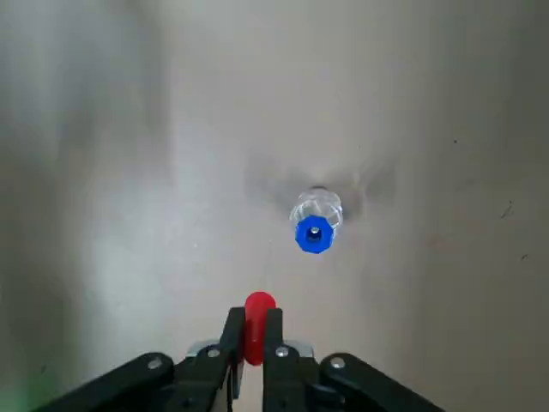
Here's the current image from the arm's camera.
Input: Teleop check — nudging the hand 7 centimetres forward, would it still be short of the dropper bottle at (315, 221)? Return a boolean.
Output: true
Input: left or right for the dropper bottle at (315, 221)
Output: From what I can see, right.
